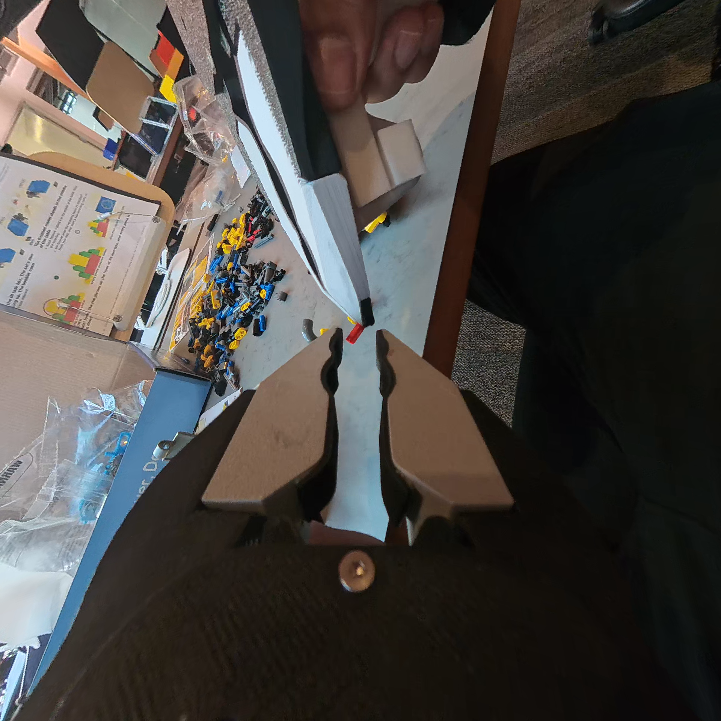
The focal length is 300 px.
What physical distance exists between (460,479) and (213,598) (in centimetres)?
5.1

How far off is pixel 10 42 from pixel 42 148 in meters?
1.27

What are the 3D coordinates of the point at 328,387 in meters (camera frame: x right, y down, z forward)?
(-0.011, 0.009, 0.104)

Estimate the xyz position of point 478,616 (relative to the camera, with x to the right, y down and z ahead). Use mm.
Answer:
(18, 38, 45)

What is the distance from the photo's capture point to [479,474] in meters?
0.07

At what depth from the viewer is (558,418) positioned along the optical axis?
274 millimetres

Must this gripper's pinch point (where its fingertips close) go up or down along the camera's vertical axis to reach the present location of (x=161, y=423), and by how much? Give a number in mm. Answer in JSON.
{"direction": "down", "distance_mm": 79}

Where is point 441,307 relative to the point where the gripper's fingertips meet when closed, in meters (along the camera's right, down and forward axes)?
(0.044, -0.014, 0.011)

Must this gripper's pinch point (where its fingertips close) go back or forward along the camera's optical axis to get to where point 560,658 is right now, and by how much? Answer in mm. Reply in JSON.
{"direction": "back", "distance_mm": 111}

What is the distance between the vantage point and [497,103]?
0.650 ft

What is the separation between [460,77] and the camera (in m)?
0.20

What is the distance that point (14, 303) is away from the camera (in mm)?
474

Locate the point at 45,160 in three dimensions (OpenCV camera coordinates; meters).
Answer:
(-0.541, -0.344, 0.519)

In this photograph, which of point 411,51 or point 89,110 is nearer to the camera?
point 411,51

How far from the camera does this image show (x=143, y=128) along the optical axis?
1.65 m

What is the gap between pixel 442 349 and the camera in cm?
16.7

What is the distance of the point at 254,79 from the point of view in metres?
0.09

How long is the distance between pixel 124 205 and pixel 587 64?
125.7 centimetres

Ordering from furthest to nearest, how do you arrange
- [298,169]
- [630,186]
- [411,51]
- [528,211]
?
[528,211] > [630,186] > [411,51] > [298,169]

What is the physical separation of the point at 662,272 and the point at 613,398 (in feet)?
0.25

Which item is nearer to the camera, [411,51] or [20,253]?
[411,51]

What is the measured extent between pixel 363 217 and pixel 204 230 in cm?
58.7

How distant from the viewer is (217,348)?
0.32 m

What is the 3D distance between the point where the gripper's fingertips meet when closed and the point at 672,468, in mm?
175

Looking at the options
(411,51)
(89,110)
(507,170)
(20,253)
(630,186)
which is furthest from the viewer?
(89,110)

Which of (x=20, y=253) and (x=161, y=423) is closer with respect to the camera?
(x=161, y=423)

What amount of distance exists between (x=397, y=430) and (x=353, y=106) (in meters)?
0.11
